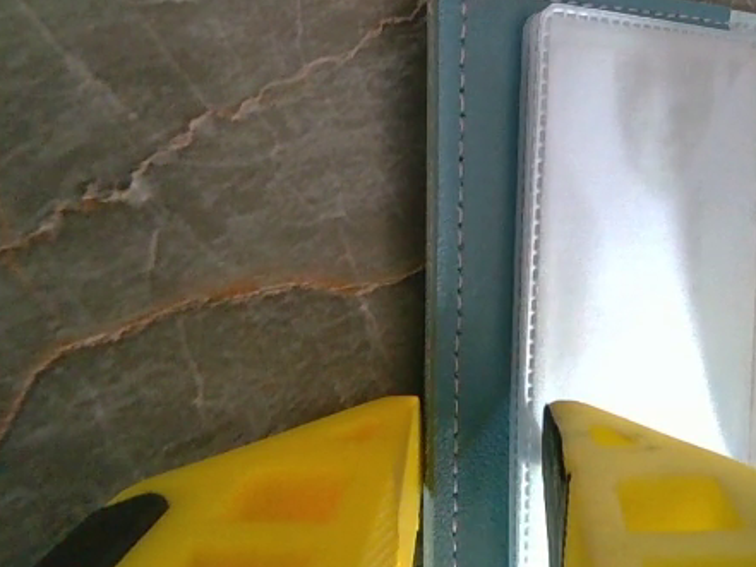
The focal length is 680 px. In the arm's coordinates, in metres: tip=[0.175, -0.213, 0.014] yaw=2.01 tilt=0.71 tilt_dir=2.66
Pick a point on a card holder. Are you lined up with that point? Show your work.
Card holder: at (652, 115)
Going straight down, the gripper lands at: (478, 439)
Error right in the image: about 0.029 m
Error up in the image: about 0.045 m
Image right, in the arm's axes = (cos(yaw), sin(yaw)) = (cos(2.01), sin(2.01)) = (-0.425, 0.905)
Image up, in the arm's axes = (-sin(yaw), cos(yaw)) = (-0.905, -0.425)
Move = error right * image right + error up * image up = 0.029 * (-0.425, 0.905) + 0.045 * (-0.905, -0.425) = (-0.053, 0.007) m
New position = tip + move = (0.175, -0.213) + (-0.053, 0.007) = (0.122, -0.206) m
Distance to move = sqrt((-0.053)^2 + 0.007^2) = 0.053 m
Lined up (within 0.02 m)? 0.053 >= 0.02, so no
